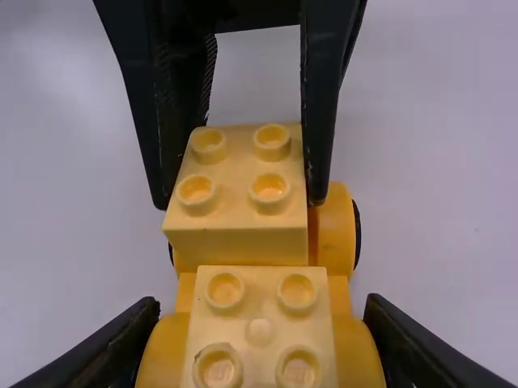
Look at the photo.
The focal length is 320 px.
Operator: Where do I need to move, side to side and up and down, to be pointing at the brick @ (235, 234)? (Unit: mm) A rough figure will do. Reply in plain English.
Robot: 6 mm to the left and 34 mm up to line up with the brick @ (235, 234).
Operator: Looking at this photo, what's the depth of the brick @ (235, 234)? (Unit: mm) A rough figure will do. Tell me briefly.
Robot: I'd say 72 mm.
